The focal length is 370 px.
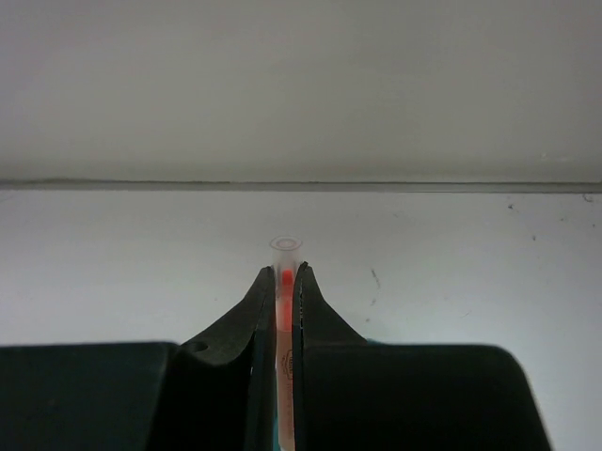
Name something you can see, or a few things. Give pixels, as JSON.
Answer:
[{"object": "thin pink pen", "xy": [284, 258]}]

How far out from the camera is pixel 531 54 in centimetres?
32.9

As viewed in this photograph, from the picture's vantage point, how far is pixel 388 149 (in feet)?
1.495

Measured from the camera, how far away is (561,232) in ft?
1.306

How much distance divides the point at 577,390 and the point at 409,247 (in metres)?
0.195

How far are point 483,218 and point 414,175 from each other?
0.102m

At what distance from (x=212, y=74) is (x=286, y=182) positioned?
0.589 ft

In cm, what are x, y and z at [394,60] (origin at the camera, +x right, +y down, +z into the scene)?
(8.9, -16.2, 35.7)

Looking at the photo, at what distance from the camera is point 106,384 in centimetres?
3.2

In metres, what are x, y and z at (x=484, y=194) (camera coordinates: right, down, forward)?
(0.219, -0.041, 0.445)

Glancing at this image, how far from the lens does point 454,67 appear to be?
352mm

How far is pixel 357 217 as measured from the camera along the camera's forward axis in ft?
1.510

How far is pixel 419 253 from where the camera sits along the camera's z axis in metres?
0.417

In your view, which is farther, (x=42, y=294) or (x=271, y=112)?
(x=42, y=294)

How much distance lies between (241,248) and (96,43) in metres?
0.277

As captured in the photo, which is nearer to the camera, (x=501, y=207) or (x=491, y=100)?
(x=491, y=100)

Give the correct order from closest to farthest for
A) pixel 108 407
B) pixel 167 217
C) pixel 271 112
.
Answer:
pixel 108 407
pixel 271 112
pixel 167 217

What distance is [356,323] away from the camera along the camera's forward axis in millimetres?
383
